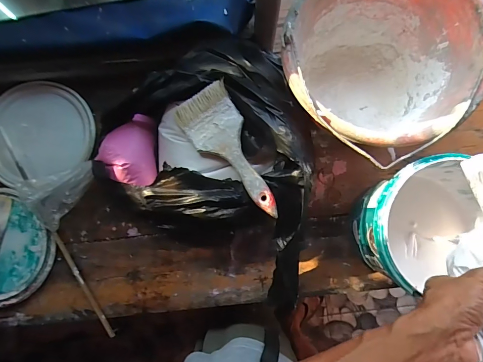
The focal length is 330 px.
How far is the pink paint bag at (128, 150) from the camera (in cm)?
48.1
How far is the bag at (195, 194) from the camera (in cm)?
45.5
